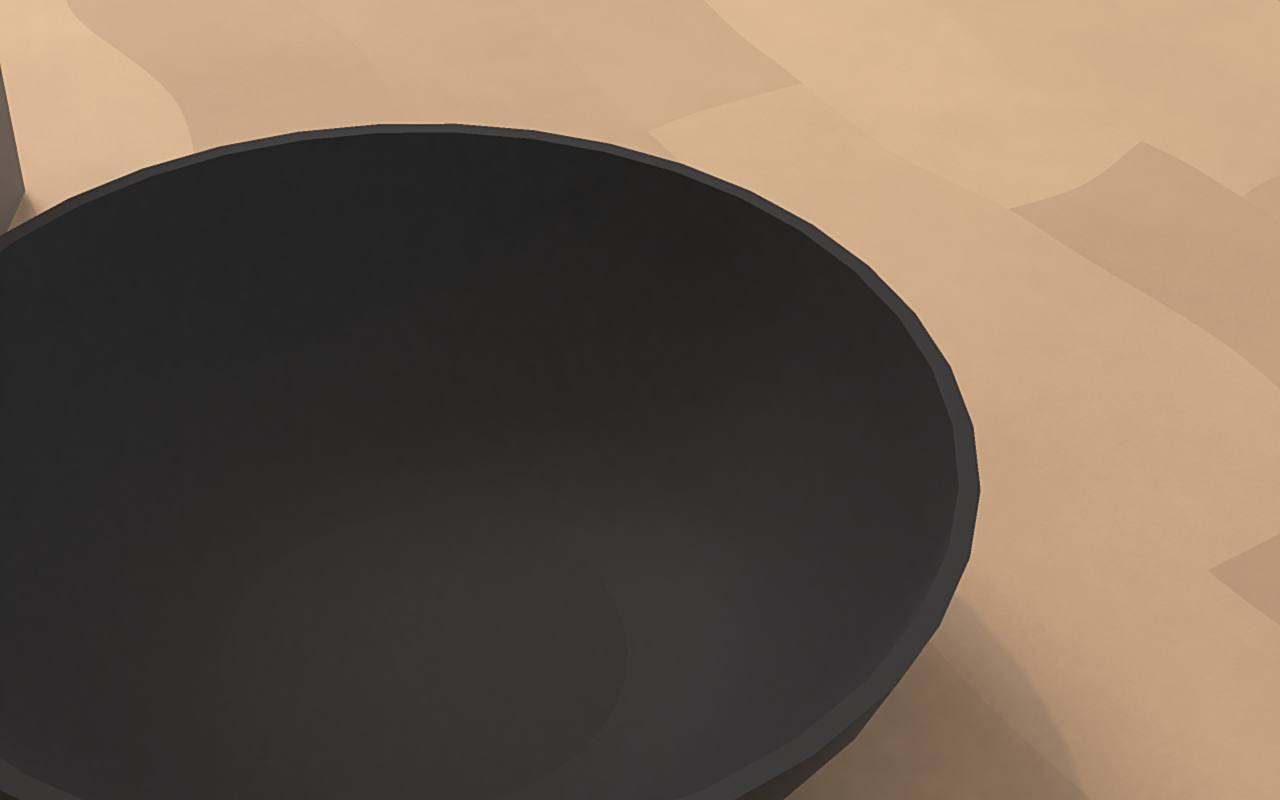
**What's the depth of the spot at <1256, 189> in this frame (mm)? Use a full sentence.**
The photo places the spot at <1256, 189> at a depth of 410 mm.

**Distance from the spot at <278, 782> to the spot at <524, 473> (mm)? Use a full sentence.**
Between the spot at <524, 473> and the spot at <278, 782>, the distance is 76 mm.

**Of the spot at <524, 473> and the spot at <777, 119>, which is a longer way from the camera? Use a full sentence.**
Checking the spot at <524, 473> against the spot at <777, 119>, the farther from the camera turns out to be the spot at <777, 119>.

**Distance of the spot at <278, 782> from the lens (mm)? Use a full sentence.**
The range from the camera to the spot at <278, 782> is 258 mm.

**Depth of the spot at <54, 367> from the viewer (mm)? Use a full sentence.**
Judging by eye, the spot at <54, 367> is 284 mm from the camera.

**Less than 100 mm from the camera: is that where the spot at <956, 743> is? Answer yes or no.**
no

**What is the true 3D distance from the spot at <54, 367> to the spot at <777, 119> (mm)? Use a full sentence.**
As the crow flies, the spot at <54, 367> to the spot at <777, 119> is 199 mm.

